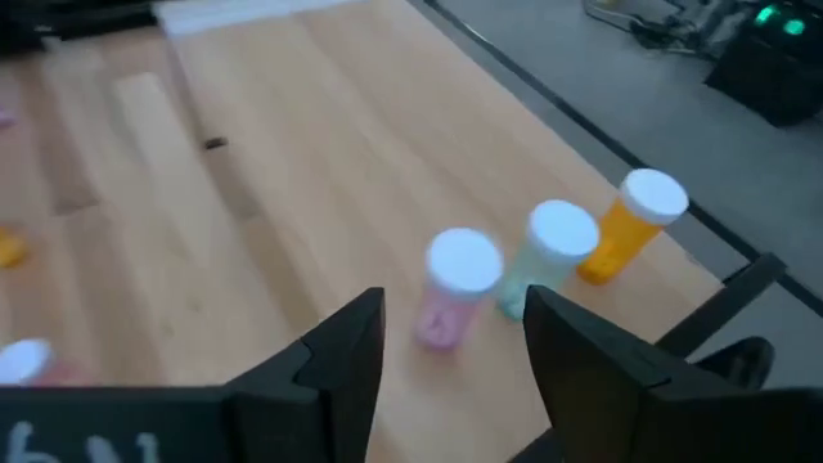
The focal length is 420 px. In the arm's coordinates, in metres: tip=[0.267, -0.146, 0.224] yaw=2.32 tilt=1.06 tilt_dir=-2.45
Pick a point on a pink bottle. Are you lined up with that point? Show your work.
Pink bottle: pixel (449, 290)
Spot straight below the gripper: (424, 407)
Gap right in the picture ≈ 0.003 m
Gap up in the picture ≈ 0.022 m
Picture right, in the arm's axes = (cos(yaw), sin(yaw)) = (cos(2.32), sin(2.32)) = (-0.681, 0.732)
Picture up, in the arm's axes = (-sin(yaw), cos(yaw)) = (-0.732, -0.681)
Move = gap right · picture right + gap up · picture up = 0.003 · (-0.681, 0.732) + 0.022 · (-0.732, -0.681) = (-0.018, -0.013) m
Target = tip + move = (0.267, -0.146) + (-0.018, -0.013) = (0.249, -0.159) m
Length of the move = √((-0.018)² + (-0.013)²) = 0.022 m
Lined up (within 0.02 m)? 0.022 ≥ 0.02, so no
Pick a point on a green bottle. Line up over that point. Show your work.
Green bottle: pixel (547, 257)
Spot straight below the gripper: (424, 407)
Gap right in the picture ≈ 0.042 m
Gap up in the picture ≈ 0.039 m
Picture right, in the arm's axes = (cos(yaw), sin(yaw)) = (cos(2.32), sin(2.32)) = (-0.681, 0.732)
Picture up, in the arm's axes = (-sin(yaw), cos(yaw)) = (-0.732, -0.681)
Move = gap right · picture right + gap up · picture up = 0.042 · (-0.681, 0.732) + 0.039 · (-0.732, -0.681) = (-0.057, 0.004) m
Target = tip + move = (0.267, -0.146) + (-0.057, 0.004) = (0.210, -0.142) m
Length of the move = √((-0.057)² + 0.004²) = 0.057 m
Lined up to begin with (within 0.02 m)? 0.057 ≥ 0.02, so no
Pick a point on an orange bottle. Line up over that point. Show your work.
Orange bottle: pixel (632, 225)
Spot straight below the gripper: (424, 407)
Gap right in the picture ≈ 0.088 m
Gap up in the picture ≈ 0.065 m
Picture right, in the arm's axes = (cos(yaw), sin(yaw)) = (cos(2.32), sin(2.32)) = (-0.681, 0.732)
Picture up, in the arm's axes = (-sin(yaw), cos(yaw)) = (-0.732, -0.681)
Move = gap right · picture right + gap up · picture up = 0.088 · (-0.681, 0.732) + 0.065 · (-0.732, -0.681) = (-0.108, 0.020) m
Target = tip + move = (0.267, -0.146) + (-0.108, 0.020) = (0.159, -0.126) m
Length of the move = √((-0.108)² + 0.020²) = 0.110 m
Lined up to begin with (within 0.02 m)? 0.110 ≥ 0.02, so no
